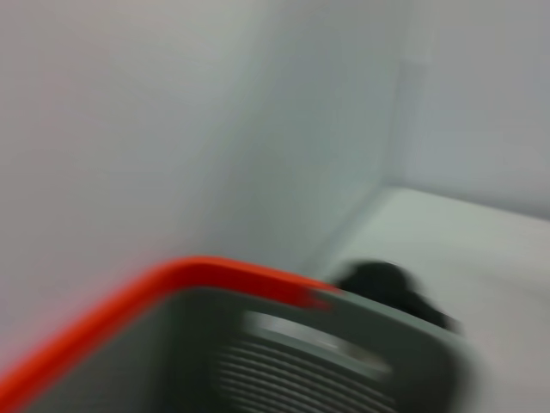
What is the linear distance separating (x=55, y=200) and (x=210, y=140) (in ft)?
0.439

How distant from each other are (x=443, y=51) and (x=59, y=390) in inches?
26.53

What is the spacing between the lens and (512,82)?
0.735 metres

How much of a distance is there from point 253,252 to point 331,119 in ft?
0.552

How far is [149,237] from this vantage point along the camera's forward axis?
38.0cm

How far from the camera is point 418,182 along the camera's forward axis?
88.0 cm

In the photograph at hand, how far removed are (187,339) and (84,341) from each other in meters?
0.099

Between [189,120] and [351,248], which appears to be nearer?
[189,120]

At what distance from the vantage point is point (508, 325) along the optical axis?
0.605 meters

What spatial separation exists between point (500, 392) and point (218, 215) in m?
0.337

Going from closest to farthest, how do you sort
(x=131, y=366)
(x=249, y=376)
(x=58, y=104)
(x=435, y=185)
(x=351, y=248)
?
(x=58, y=104)
(x=131, y=366)
(x=249, y=376)
(x=351, y=248)
(x=435, y=185)

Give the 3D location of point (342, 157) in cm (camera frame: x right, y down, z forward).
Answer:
(8.7, -6.3, 62.9)

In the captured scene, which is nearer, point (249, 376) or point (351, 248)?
point (249, 376)

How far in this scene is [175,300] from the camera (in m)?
0.404

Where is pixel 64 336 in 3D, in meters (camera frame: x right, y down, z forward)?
(-0.133, 0.082, 0.341)

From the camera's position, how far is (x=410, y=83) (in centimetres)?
77.7

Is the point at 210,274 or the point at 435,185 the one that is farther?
the point at 435,185

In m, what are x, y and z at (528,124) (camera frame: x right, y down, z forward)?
(0.365, -0.121, 0.748)

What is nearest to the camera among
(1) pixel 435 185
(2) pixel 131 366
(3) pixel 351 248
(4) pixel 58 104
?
(4) pixel 58 104

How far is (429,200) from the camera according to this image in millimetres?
841

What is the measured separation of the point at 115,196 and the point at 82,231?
30 mm

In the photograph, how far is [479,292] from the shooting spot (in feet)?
2.140

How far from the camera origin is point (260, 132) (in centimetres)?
45.5
